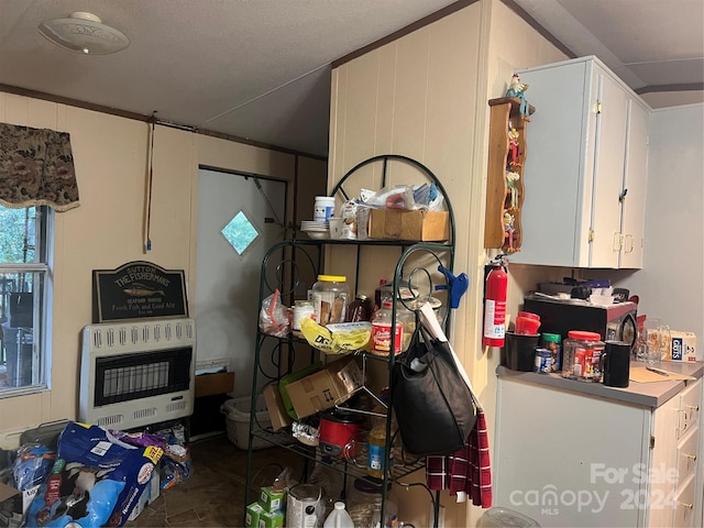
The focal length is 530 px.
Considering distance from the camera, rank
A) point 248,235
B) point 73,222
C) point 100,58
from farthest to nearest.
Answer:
point 248,235 → point 73,222 → point 100,58

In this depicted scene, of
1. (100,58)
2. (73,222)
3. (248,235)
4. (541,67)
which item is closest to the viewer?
(541,67)

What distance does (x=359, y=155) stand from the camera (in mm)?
2309

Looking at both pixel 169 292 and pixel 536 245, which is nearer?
pixel 536 245

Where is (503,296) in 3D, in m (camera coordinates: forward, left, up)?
(1.90, -0.54, -0.12)

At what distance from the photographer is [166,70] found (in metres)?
2.48

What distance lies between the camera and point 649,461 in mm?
1747

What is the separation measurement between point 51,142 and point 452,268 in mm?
2121

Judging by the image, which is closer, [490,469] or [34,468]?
[490,469]

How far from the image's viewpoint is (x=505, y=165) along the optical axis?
1.90 meters

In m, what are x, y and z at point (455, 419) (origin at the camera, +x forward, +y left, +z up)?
(1.64, -0.32, -0.48)

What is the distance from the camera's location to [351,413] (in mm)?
2049

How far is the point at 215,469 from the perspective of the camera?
3010 mm

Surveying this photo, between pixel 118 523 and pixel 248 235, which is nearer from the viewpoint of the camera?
pixel 118 523

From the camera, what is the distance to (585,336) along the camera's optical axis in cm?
192

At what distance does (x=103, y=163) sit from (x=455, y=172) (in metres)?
2.00

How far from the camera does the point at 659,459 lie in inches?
72.5

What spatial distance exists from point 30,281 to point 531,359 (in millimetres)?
2485

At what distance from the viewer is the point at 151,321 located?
3.03 meters

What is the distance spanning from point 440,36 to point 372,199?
679mm

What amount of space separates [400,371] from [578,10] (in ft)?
5.17

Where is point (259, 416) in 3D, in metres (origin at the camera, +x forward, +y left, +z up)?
(3.36, 0.59, -0.97)

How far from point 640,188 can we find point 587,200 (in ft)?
2.45
